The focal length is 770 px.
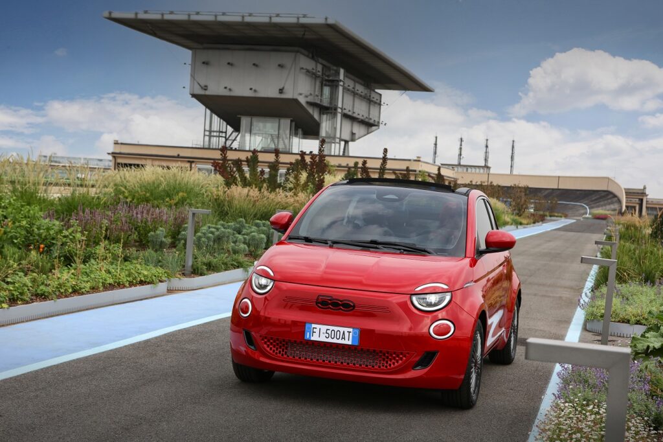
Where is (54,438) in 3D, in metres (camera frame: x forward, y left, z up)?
(4.55, 1.64, -1.29)

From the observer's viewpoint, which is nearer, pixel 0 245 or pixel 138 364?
pixel 138 364

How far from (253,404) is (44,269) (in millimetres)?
5123

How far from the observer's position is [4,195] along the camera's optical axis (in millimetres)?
11859

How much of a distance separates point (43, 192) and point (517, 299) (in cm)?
871

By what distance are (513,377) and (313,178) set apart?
18.2 meters

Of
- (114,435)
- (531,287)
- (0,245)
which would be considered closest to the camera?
(114,435)

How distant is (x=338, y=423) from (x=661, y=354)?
210cm

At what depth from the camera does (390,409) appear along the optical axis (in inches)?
221

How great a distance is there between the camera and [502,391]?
653 cm

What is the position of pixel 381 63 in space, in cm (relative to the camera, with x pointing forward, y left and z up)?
(7625, -498, 1566)

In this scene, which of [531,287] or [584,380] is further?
[531,287]

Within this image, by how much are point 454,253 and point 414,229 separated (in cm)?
47

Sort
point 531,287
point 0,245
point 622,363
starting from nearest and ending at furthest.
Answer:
1. point 622,363
2. point 0,245
3. point 531,287

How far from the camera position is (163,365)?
6633 mm

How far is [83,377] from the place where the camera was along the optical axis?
608 cm

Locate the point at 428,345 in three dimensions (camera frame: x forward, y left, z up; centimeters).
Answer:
(534, -67, -87)

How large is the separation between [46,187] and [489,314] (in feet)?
31.7

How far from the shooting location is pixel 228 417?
5156 millimetres

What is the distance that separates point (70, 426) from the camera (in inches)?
189

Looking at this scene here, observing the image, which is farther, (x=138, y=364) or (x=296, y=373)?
(x=138, y=364)

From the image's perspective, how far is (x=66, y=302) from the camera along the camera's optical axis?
8.91 meters

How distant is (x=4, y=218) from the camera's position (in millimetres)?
10875
